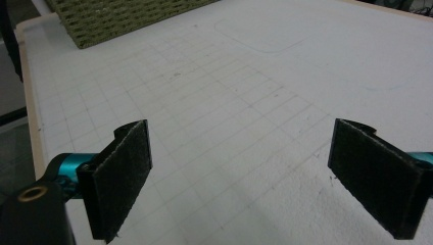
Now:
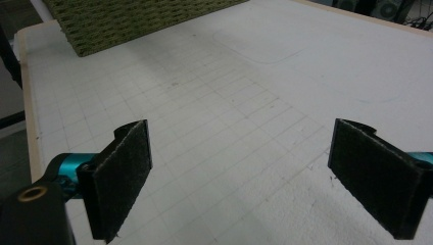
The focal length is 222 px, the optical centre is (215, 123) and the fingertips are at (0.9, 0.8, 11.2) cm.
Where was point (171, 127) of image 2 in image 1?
[174, 117]
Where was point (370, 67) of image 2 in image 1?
[375, 55]
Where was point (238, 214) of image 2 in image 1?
[244, 203]
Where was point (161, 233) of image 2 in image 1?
[167, 221]
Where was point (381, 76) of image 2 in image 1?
[387, 63]
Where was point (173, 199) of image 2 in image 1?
[177, 188]
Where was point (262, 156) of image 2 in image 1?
[268, 145]
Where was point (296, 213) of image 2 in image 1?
[303, 201]
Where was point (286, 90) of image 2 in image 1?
[290, 78]
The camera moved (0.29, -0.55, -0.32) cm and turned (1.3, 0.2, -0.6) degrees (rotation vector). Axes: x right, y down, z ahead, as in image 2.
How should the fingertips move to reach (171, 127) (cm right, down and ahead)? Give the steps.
Match in image 1: (174, 117)
Lens distortion: small
With the camera's turn undone = (174, 117) rotated by (-1.3, -0.2, 0.6) degrees = (173, 122)
Shift in y = 122 − 127 = -5 px, too small to triangulate
Estimated depth ≈ 23.3 cm
Right of the camera = (x − centre x) × depth / focal length = (171 − 215) × 23.3 / 222 = -4.6 cm
Down from the camera = (y − centre y) × depth / focal length = (127 − 123) × 23.3 / 222 = 0.4 cm
Offset = (right, down, depth) − fingertips = (-4.6, 0.4, 23.3) − (0.9, 0.8, 11.2) = (-5.5, -0.4, 12.1) cm
If I closed now, would that point be between the fingertips? no
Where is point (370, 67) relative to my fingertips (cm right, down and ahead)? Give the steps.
Match in image 1: (375, 55)
Lens distortion: small
With the camera's turn undone = (375, 55) rotated by (-1.3, -0.2, 0.6) degrees = (373, 62)
Shift in y = 62 − 67 = -5 px, too small to triangulate
Estimated depth ≈ 27.6 cm
Right of the camera = (x − centre x) × depth / focal length = (370 − 215) × 27.6 / 222 = 19.3 cm
Down from the camera = (y − centre y) × depth / focal length = (67 − 123) × 27.6 / 222 = -7.0 cm
Offset = (right, down, depth) − fingertips = (19.3, -7.0, 27.6) − (0.9, 0.8, 11.2) = (18.4, -7.8, 16.4) cm
If I closed now, would that point be between the fingertips? no
